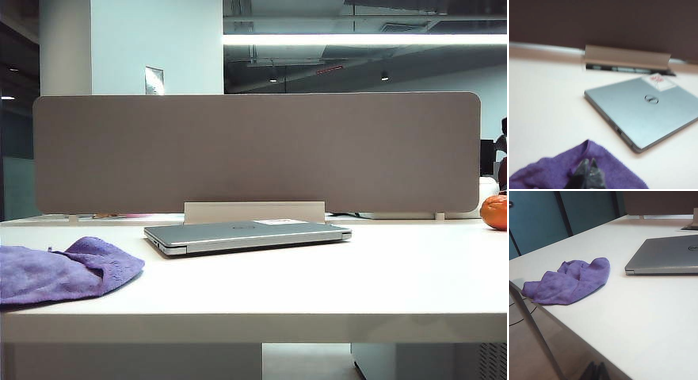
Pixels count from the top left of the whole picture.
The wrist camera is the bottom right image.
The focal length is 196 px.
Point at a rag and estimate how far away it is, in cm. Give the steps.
Pixel: (569, 281)
Opposite edges: (531, 302), (609, 261)
Span in the image = √((609 - 531)² + (302 - 261)²) = 88 px
Actual span ≈ 23.0 cm
Distance = focal length · actual span / span in the image = 196 · 23.0 / 88 = 51.2 cm
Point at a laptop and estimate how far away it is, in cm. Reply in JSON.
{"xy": [691, 253], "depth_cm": 48.3}
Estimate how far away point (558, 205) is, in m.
2.90
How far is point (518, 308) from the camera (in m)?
0.88
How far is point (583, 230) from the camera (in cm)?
330.0
